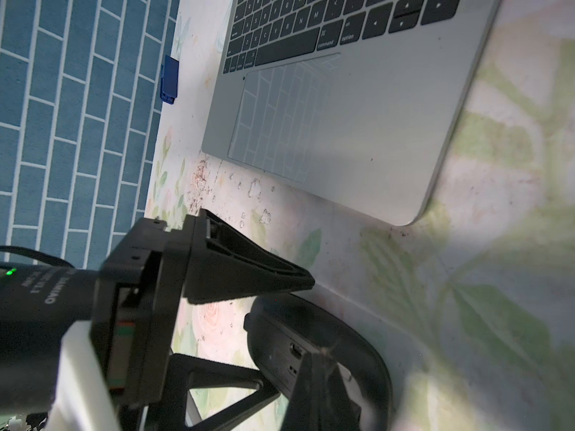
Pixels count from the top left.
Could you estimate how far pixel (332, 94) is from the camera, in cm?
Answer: 16.5cm.
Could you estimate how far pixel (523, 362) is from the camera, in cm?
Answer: 8.1cm.
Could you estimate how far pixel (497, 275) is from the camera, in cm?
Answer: 9.0cm.
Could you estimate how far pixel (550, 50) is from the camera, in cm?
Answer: 8.5cm.
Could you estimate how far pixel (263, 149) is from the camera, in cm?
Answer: 22.7cm.
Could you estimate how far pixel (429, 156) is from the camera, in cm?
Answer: 11.0cm.
